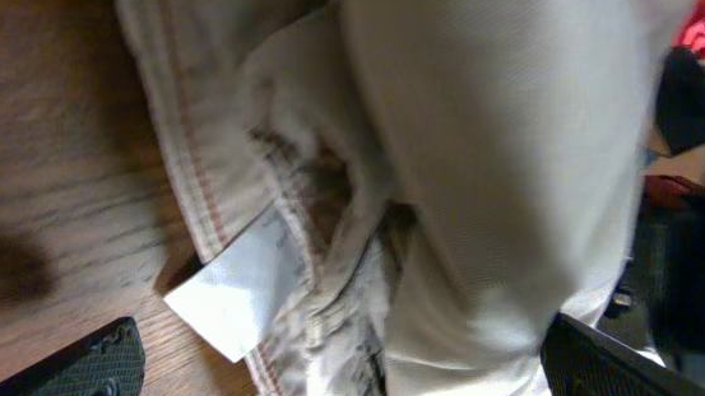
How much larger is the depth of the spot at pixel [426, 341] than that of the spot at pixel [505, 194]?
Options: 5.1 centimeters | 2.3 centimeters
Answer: 2.3 centimeters
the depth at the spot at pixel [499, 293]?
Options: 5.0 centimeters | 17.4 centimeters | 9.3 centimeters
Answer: 9.3 centimeters
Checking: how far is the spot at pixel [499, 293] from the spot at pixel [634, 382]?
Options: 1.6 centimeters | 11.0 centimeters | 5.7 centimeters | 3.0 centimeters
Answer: 3.0 centimeters
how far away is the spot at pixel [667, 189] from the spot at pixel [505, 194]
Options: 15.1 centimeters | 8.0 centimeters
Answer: 15.1 centimeters
